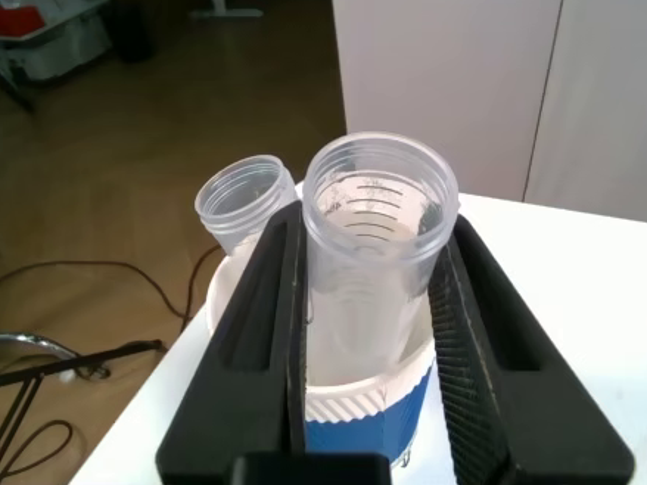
Prompt: Which is more close to camera, the spot at (5,417) or the blue paper cup at (363,409)?
Response: the blue paper cup at (363,409)

Prompt: Which is more close to camera, the spot at (369,83) or the spot at (192,74)?
Response: the spot at (369,83)

Prompt: Which is more close to camera, the spot at (406,199) or the spot at (24,49)?
Response: the spot at (406,199)

Prompt: Which is more close to camera, the spot at (207,115) or the spot at (432,412)?
Response: the spot at (432,412)

